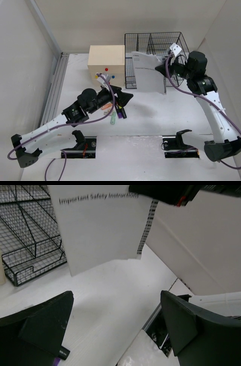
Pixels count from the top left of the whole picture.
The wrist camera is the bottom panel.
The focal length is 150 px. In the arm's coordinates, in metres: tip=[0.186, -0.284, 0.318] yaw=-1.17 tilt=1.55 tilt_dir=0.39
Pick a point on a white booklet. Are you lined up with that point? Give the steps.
White booklet: pixel (102, 226)
Spot straight below the gripper: (62, 350)
Offset right in the picture ≈ -0.014 m (measured parallel to the ground, though from here the point appears right of the landing spot)
Offset up in the picture ≈ 0.160 m
Picture right, in the arm's axes = (cos(yaw), sin(yaw)) = (cos(-1.17), sin(-1.17)) = (0.390, -0.921)
Picture up, in the arm's axes = (-sin(yaw), cos(yaw)) = (0.921, 0.390)
Move = offset right × picture right + offset up × picture up = -0.014 × (0.390, -0.921) + 0.160 × (0.921, 0.390) = (0.142, 0.075) m
Target = tip + move = (0.186, -0.284) + (0.142, 0.075) = (0.328, -0.209) m
Distance to move = √(0.142² + 0.075²) = 0.161 m
Lined up (within 0.02 m)? 0.161 ≥ 0.02, so no
